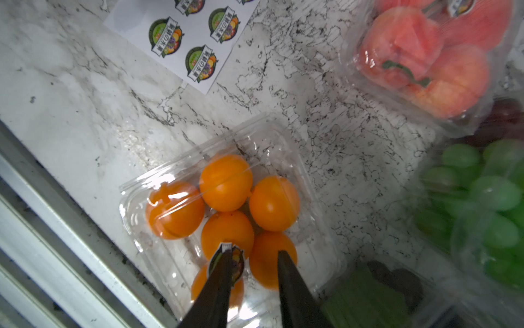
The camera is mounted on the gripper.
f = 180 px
finger-to-orange-ball box located at [283, 153] gap: 0.074 m.
claw alignment to the round sticker located at [238, 264]: 0.010 m to the left, then 0.003 m down.
